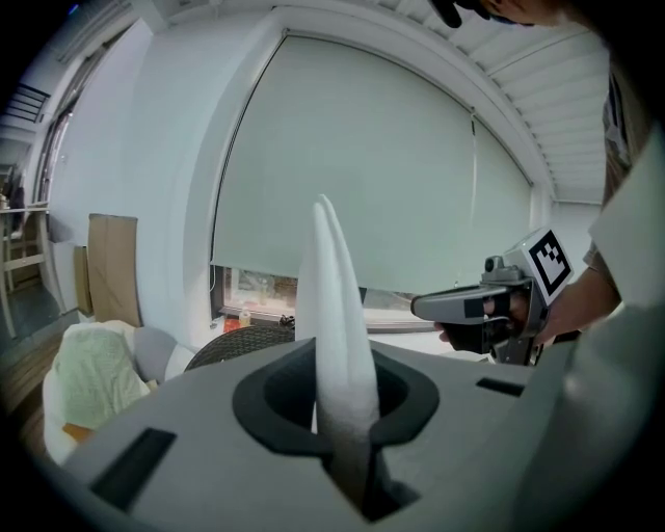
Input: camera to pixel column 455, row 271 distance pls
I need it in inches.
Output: Roughly 43.7 inches.
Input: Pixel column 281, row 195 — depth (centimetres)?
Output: 77.4 centimetres from the camera.
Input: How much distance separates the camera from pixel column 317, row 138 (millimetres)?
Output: Roughly 739 millimetres from the viewpoint.
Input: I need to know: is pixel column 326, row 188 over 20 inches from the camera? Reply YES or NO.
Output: YES
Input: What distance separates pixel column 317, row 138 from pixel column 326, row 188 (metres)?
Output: Approximately 0.304 metres.
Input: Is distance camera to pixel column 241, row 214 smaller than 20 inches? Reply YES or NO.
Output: NO
